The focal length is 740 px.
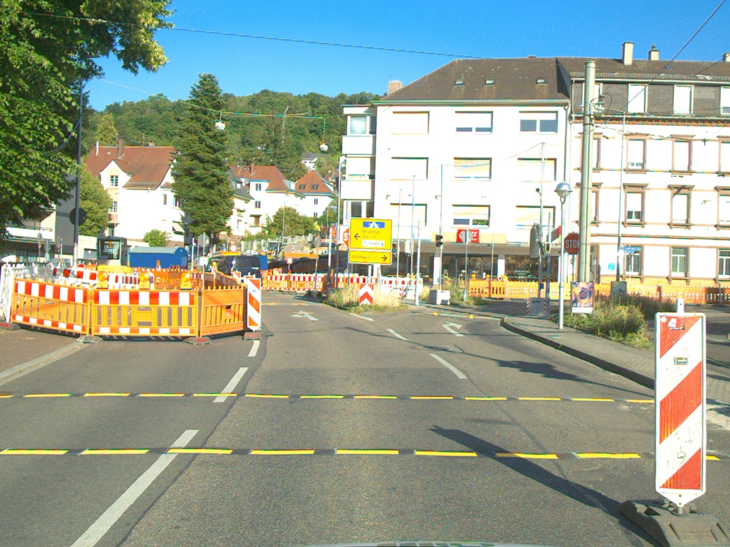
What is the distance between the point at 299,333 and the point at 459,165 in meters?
33.1

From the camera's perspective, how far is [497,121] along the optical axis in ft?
158

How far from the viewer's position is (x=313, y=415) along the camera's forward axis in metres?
7.81

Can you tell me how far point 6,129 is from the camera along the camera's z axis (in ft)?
55.5

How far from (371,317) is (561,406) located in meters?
15.4

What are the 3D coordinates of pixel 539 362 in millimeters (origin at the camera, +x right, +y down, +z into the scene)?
(3000, 1457, 12585)

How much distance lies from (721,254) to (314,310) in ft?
105

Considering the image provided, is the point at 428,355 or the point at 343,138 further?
the point at 343,138

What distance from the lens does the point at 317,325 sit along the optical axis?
19948 millimetres

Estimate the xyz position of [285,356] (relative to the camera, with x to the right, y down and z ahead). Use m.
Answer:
(-1.38, 1.38, 12.89)

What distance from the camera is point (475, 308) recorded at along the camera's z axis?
2992cm

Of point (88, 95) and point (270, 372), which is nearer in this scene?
point (270, 372)

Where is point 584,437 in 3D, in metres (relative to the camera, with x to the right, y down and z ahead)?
(2.06, 1.47, 6.83)

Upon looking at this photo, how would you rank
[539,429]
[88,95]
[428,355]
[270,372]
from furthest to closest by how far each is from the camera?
[88,95] > [428,355] > [270,372] > [539,429]

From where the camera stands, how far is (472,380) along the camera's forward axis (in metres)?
10.5

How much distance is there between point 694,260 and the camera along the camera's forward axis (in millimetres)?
46868

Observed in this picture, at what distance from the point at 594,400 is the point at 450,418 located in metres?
2.24

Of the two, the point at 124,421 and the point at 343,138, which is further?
the point at 343,138

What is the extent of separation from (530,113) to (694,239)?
13.2 m

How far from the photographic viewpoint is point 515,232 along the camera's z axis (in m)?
47.9

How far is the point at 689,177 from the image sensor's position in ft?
154

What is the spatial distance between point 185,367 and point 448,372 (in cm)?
400

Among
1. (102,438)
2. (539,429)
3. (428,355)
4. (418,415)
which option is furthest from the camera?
(428,355)
